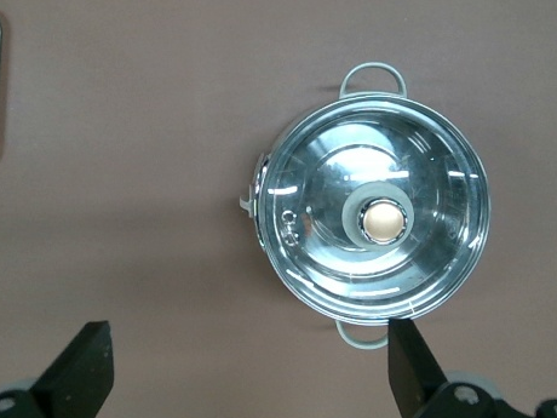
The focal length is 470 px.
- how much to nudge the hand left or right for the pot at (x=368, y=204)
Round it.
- 4 inches to the right, roughly.
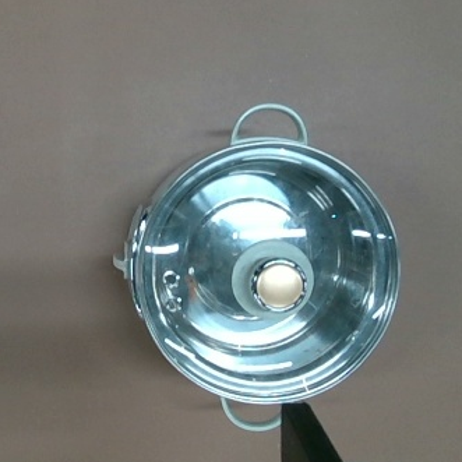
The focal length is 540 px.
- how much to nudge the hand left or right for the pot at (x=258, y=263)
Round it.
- 4 inches to the right, roughly.
